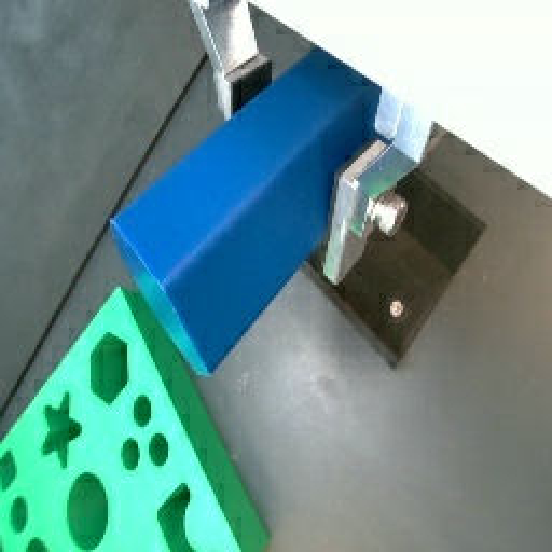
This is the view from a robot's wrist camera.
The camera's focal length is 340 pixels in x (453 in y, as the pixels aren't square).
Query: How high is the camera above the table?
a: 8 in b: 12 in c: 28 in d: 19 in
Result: b
